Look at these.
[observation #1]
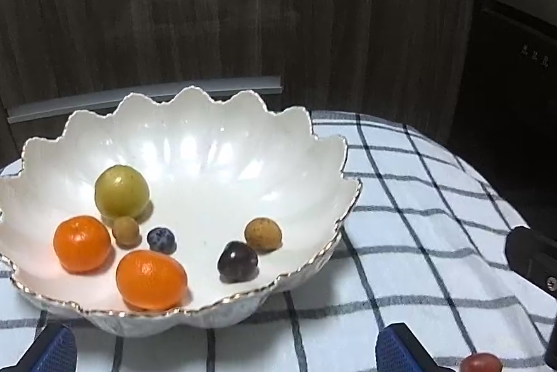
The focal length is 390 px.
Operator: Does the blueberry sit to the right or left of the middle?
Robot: left
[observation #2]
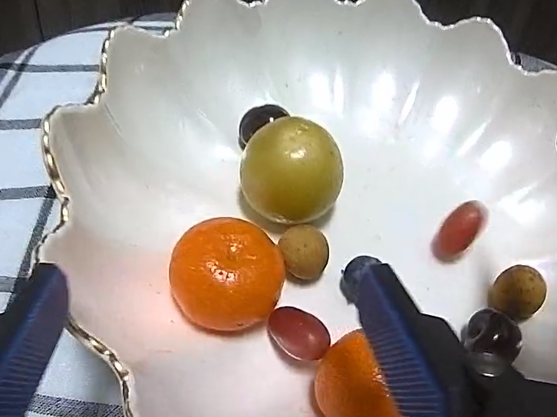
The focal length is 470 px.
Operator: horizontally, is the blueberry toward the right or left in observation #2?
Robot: right
